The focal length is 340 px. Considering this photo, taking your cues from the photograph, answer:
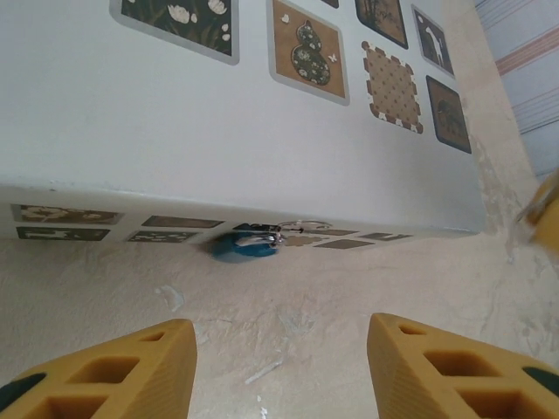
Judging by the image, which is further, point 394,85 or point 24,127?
point 394,85

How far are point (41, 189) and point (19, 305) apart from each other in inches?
3.27

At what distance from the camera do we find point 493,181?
406mm

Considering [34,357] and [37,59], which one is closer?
[37,59]

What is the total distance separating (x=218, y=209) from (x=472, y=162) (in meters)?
0.157

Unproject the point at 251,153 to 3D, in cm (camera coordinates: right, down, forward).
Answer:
(-0.8, -1.8, 10.7)

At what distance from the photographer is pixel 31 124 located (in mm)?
73

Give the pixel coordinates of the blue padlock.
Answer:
[249,246]

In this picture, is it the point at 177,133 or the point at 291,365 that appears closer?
the point at 177,133

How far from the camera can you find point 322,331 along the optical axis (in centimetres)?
20.8

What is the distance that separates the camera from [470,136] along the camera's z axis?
1.314ft

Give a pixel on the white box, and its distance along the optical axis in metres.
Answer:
[218, 148], 0.100 metres

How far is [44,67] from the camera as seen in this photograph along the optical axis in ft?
0.251

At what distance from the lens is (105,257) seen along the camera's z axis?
0.494 feet

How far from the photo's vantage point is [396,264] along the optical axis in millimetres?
263

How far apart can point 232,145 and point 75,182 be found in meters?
0.044

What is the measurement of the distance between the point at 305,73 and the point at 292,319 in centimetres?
13.4

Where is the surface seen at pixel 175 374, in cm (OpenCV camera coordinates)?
(-2.2, 3.6, 7.4)

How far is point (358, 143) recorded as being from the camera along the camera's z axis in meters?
0.136
